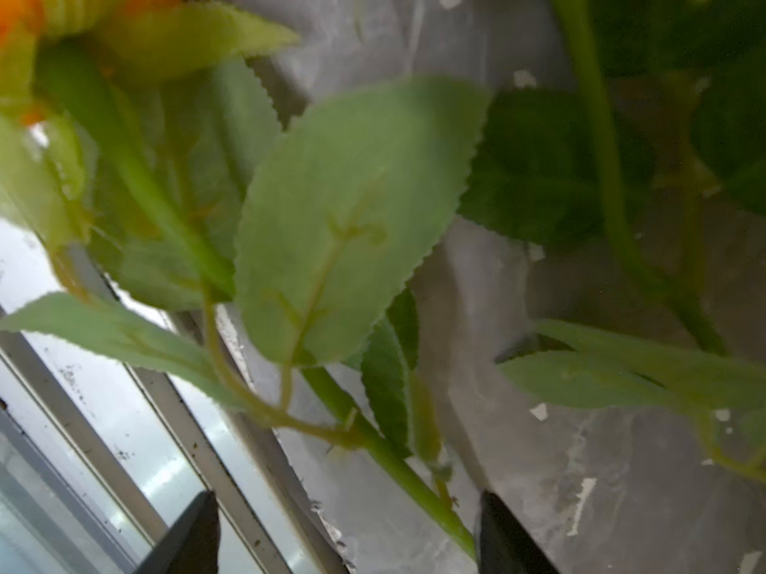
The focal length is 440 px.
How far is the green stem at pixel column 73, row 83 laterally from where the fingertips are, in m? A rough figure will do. 0.04 m left.
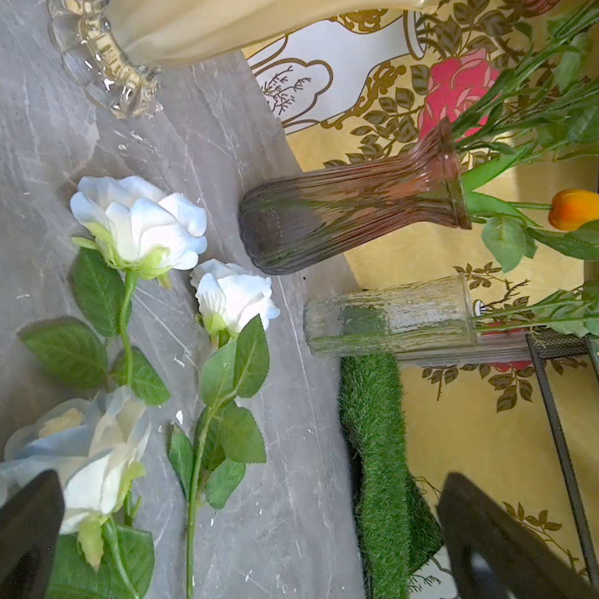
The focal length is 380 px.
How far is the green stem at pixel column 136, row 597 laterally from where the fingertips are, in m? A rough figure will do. 0.06 m left.
